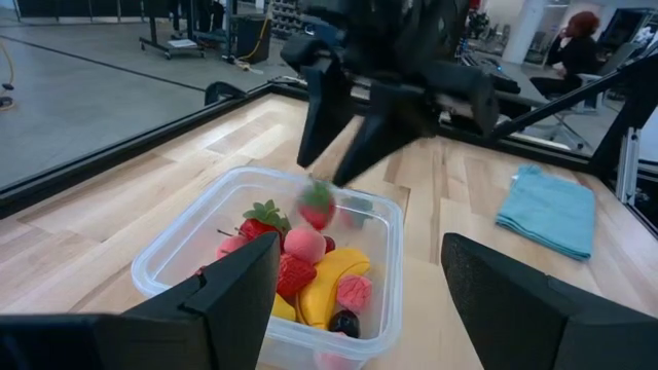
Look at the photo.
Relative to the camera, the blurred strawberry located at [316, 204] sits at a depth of thirteen inches.
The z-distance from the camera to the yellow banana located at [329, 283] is eleven inches.
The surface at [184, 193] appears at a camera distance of sixteen inches.
